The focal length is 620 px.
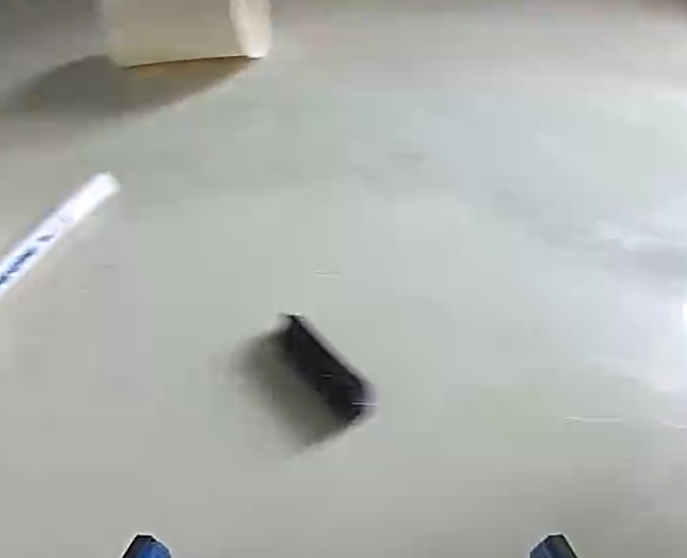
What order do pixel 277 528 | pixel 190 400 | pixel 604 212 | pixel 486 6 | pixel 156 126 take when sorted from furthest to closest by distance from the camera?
pixel 486 6
pixel 156 126
pixel 604 212
pixel 190 400
pixel 277 528

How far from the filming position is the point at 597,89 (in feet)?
1.08

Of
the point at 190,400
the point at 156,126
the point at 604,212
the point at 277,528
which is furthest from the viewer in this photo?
the point at 156,126

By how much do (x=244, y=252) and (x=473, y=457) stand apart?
128 mm

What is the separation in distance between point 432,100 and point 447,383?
16.8cm

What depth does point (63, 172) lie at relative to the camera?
310 mm

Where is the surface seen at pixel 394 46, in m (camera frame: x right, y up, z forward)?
(0.030, 0.141, 0.358)

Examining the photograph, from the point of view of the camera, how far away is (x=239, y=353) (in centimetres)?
23.3

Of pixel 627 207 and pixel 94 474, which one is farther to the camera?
pixel 627 207

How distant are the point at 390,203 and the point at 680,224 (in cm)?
13.8

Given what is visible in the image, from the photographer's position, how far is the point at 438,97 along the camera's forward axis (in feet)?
1.06

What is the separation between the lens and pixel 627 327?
23.2 cm

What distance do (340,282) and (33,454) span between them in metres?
0.14

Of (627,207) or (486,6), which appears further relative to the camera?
(486,6)

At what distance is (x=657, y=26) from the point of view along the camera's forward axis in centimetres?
38.6

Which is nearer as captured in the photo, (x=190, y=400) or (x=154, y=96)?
(x=190, y=400)

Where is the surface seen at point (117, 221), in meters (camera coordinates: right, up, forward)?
(-0.106, 0.030, 0.282)

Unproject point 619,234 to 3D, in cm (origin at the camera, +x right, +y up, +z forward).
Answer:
(12.2, 2.4, 26.2)

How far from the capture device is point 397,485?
0.20 meters

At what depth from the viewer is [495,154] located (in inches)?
11.57

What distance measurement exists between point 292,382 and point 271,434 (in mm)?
22

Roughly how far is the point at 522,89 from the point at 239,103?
0.503ft

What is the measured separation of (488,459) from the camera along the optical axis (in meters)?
0.20
